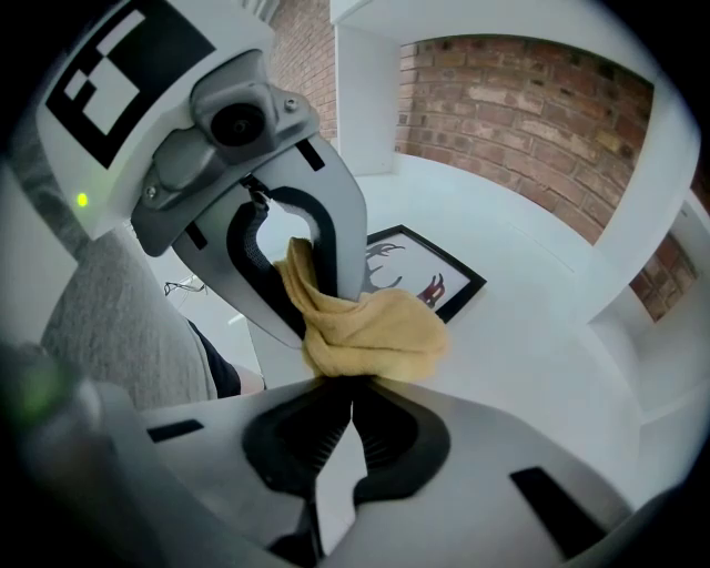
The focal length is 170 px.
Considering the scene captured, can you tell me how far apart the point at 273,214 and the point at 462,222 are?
1.292 ft

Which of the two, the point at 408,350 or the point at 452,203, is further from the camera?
the point at 452,203

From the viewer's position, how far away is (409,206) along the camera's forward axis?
33.4cm

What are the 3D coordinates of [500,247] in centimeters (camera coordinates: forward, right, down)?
(24.6, 27.1, -7.9)

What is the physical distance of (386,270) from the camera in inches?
7.60

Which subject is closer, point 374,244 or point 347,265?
point 347,265

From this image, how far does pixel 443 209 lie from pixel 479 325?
0.304 metres

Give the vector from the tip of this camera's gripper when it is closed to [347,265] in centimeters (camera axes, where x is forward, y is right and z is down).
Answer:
(0.2, 0.2, -6.9)

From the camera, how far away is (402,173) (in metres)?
0.543

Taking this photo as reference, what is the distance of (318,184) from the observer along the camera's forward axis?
0.286 feet

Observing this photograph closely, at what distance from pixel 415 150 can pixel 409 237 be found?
572 millimetres

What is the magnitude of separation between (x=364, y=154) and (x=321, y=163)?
0.565m

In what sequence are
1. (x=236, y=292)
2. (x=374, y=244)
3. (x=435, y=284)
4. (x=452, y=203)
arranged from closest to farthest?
(x=236, y=292)
(x=435, y=284)
(x=374, y=244)
(x=452, y=203)

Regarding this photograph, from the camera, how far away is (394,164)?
21.78 inches

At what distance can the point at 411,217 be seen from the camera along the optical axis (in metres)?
0.296

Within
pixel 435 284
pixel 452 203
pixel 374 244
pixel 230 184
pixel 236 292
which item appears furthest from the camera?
pixel 452 203

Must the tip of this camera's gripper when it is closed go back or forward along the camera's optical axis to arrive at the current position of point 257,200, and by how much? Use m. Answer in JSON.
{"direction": "back", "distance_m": 0.022}

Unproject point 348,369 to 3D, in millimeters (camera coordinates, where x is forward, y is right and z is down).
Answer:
(84, -3, 43)

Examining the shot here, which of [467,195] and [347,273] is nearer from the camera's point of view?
[347,273]

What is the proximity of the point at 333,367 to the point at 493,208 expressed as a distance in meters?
0.543

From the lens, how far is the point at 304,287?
11.3 cm

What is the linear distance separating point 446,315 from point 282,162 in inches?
7.15

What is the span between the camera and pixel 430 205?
34.6 cm

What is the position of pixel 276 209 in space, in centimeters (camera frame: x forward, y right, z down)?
(33.0, -17.3, -18.1)

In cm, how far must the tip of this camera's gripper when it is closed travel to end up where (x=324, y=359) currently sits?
2.8

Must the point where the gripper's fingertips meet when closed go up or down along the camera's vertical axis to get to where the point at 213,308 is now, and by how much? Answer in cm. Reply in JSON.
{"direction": "down", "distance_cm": 8.4}

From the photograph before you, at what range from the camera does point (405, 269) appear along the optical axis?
0.641 ft
